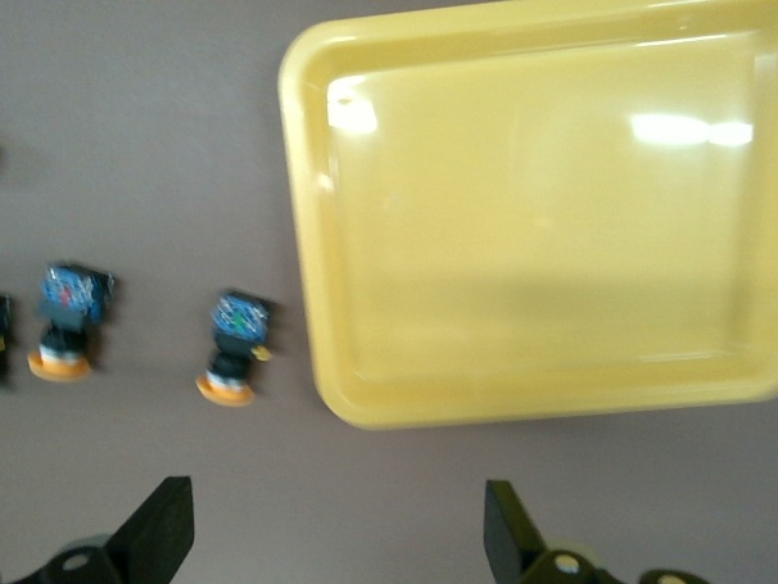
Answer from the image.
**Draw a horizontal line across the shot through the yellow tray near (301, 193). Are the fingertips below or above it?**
The fingertips appear below the yellow tray near (301, 193) in the shot.

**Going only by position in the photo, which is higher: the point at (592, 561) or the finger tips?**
The finger tips are higher in the photo.

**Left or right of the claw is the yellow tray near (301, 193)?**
That's left.

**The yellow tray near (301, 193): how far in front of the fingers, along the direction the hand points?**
0.17 m along the approach axis.

